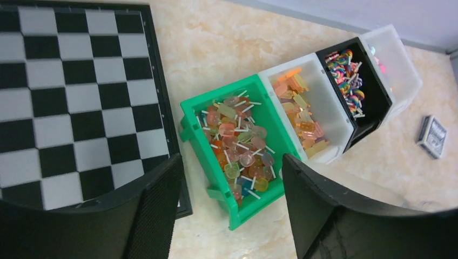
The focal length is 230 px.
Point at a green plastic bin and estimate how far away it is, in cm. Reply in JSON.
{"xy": [266, 117], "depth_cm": 33.5}
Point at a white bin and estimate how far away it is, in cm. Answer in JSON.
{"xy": [329, 116], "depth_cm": 39.4}
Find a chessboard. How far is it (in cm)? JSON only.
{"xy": [88, 135], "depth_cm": 28.6}
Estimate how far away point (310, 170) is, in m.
0.11
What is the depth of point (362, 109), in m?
0.47
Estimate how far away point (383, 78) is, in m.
0.43
